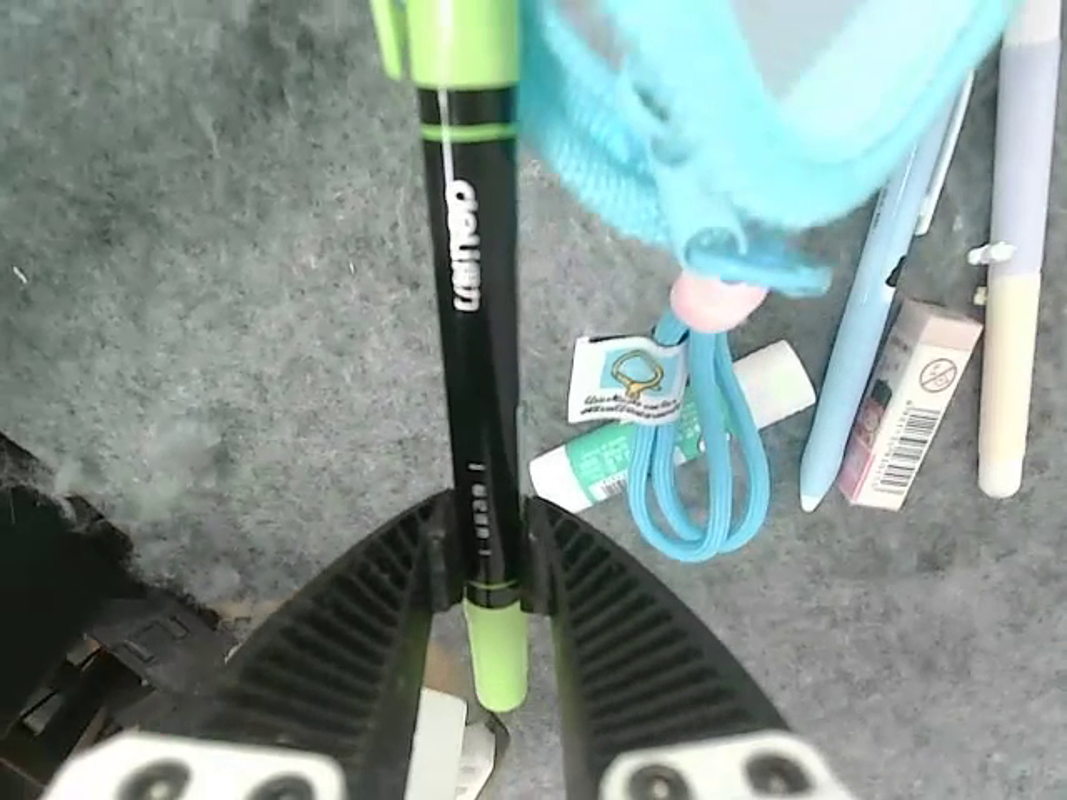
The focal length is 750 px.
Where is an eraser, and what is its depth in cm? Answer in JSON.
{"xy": [909, 402], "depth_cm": 20.7}
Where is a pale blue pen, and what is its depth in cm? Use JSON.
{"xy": [876, 334], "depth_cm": 20.4}
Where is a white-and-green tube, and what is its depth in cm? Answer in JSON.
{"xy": [767, 384], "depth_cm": 20.2}
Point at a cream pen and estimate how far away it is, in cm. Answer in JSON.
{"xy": [1004, 300], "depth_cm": 20.2}
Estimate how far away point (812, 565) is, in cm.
24.5
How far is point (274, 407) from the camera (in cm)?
22.2
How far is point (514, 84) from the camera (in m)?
0.087
